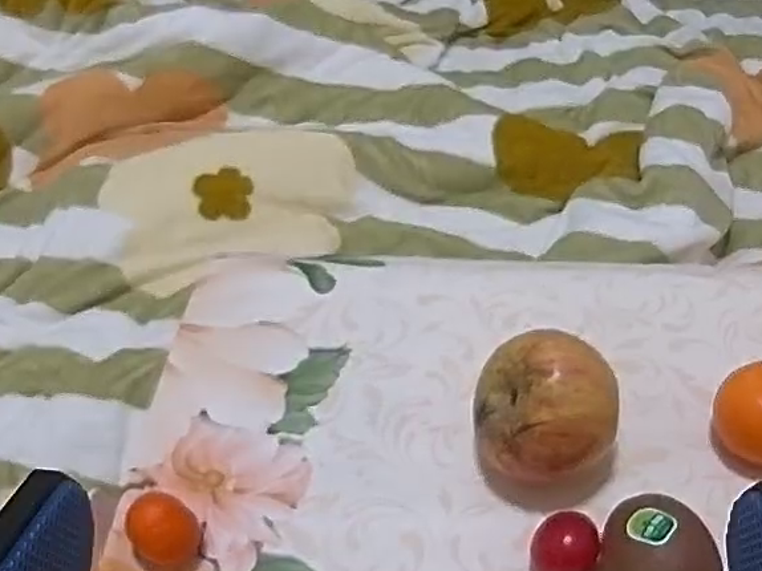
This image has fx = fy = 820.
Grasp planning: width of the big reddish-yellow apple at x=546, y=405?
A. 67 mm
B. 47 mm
A.
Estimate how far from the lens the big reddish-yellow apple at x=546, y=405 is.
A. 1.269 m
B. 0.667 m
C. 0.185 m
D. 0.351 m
D.
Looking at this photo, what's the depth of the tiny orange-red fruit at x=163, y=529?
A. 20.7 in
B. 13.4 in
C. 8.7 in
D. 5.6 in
B.
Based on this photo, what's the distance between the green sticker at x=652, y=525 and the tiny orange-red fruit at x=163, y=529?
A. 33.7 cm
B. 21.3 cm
B.
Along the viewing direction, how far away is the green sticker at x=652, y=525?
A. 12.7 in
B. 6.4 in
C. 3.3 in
A.
